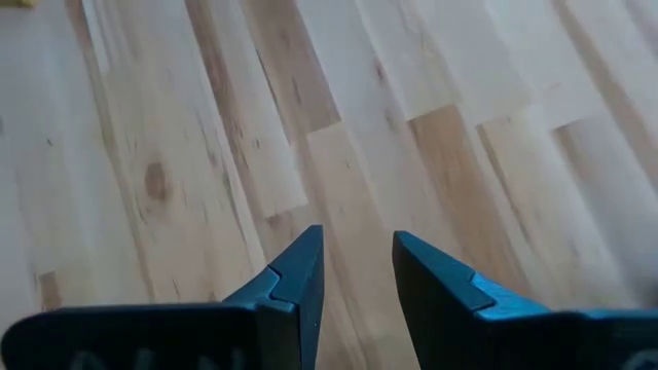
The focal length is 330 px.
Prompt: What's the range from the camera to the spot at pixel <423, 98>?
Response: 9.8 in.

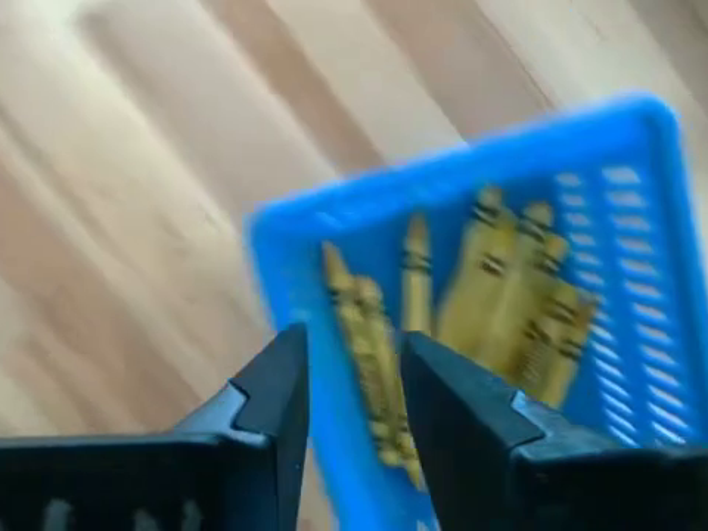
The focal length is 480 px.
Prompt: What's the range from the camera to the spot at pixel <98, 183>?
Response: 7.1 in.

